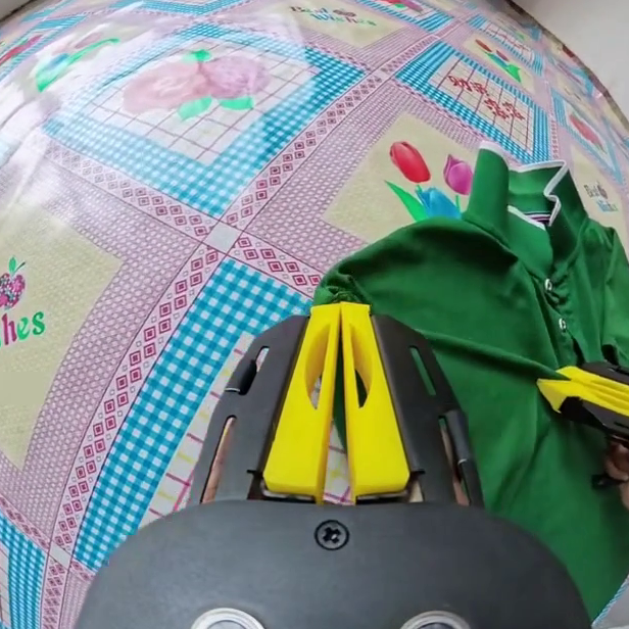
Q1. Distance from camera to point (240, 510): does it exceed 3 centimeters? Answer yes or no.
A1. Yes.

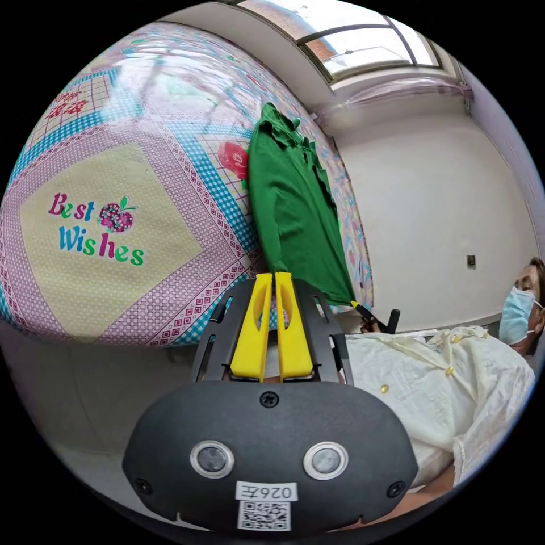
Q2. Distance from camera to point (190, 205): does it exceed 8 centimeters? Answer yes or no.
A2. Yes.

